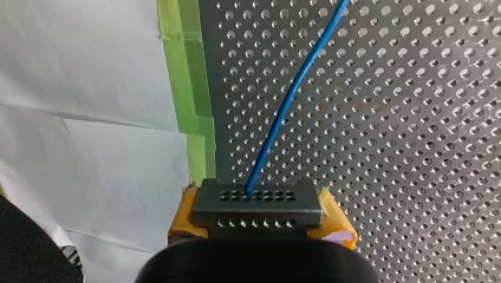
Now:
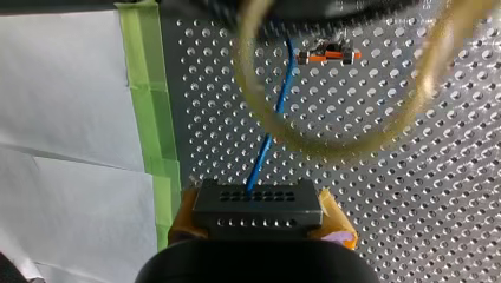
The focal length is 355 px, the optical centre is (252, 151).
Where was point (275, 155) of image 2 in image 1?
[318, 107]
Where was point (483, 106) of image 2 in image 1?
out of view
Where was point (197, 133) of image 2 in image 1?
[233, 87]
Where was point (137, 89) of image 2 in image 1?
[170, 39]
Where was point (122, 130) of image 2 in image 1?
[154, 87]
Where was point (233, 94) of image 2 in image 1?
[273, 42]
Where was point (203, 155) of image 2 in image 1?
[240, 110]
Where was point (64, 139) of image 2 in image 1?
[94, 100]
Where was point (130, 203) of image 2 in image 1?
[163, 165]
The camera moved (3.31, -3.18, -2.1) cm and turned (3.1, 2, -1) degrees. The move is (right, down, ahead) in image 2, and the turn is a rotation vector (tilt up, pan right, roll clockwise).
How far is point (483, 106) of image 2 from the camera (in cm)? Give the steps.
Same point in image 1: out of view, so can't triangulate
Estimated depth ≈ 35.5 cm
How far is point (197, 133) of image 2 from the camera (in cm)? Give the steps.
Same point in image 1: (233, 87)
Lens distortion: small
With the camera's turn undone = (233, 87) rotated by (-3.1, -2, 1) degrees = (222, 106)
Shift in y = 106 - 133 = -27 px
Pixels from centre = 106 - 151 = -45 px
Depth = (focal length * move down - pixels from centre * move ahead) / shift = (355 * (-3.18) - (-45) * (-2.1)) / (-27) = (-1128.9 - 94.5) / (-27) = -1223.4 / (-27) = 45.3 cm
